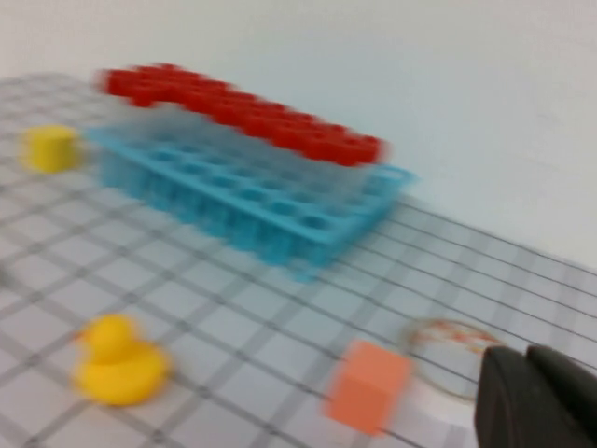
How wide does the hand have to open to take the orange cube? (Unit: cm) A rough figure will do. Number only. Answer: 3
Longest side of the orange cube — how long? (Unit: cm) A rough figure will do. Number only. Answer: 5
Estimate depth: the orange cube. (Unit: cm) A rough figure will do. Number only. Answer: 31
